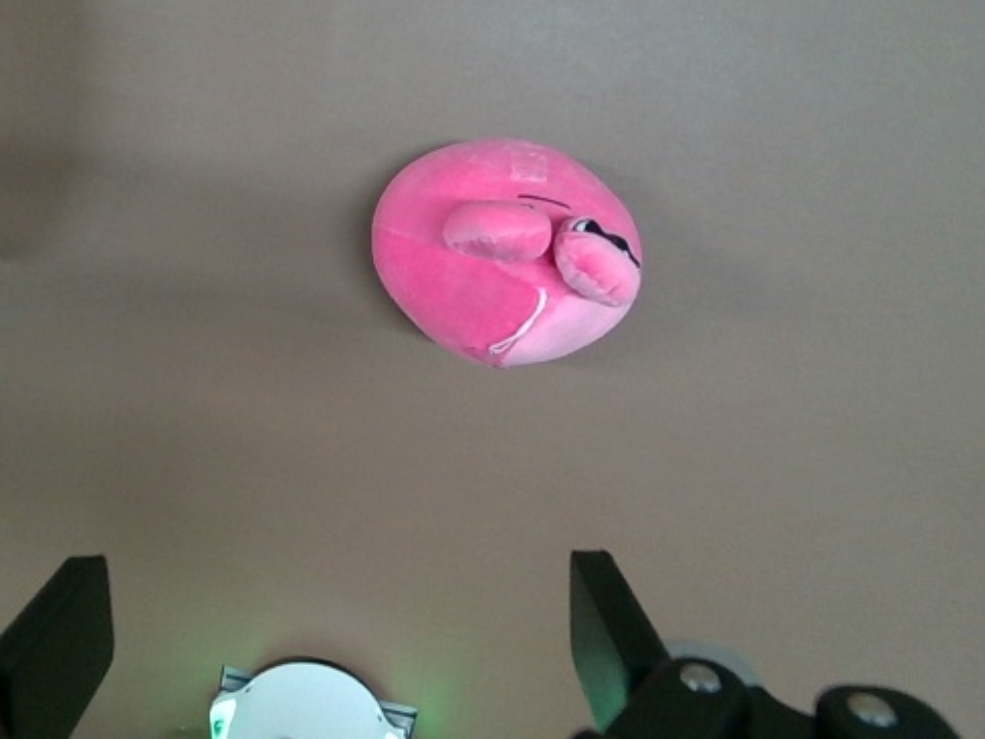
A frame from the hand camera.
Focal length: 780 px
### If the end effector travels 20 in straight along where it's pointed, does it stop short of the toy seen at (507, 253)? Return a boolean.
False

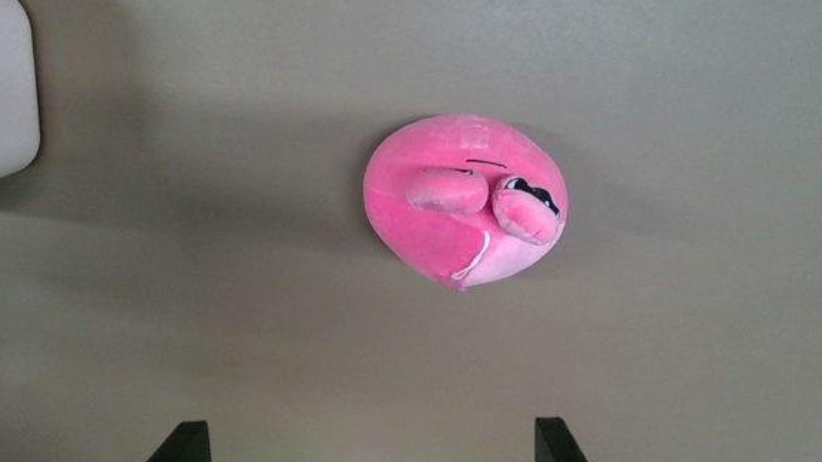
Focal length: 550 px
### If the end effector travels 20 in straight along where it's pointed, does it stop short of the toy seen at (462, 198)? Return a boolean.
False

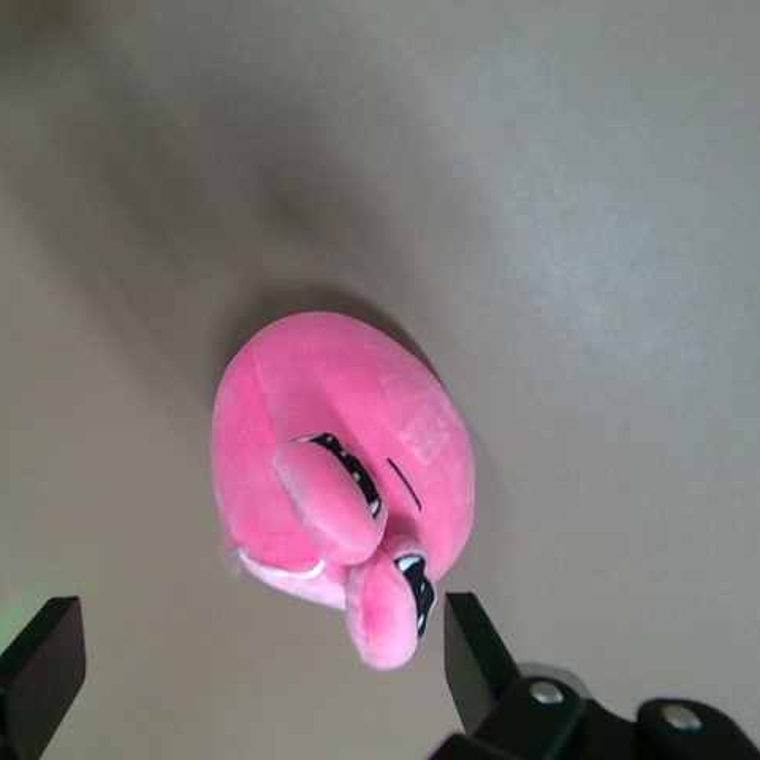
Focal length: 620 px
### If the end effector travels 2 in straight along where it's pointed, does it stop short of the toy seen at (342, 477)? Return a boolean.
True

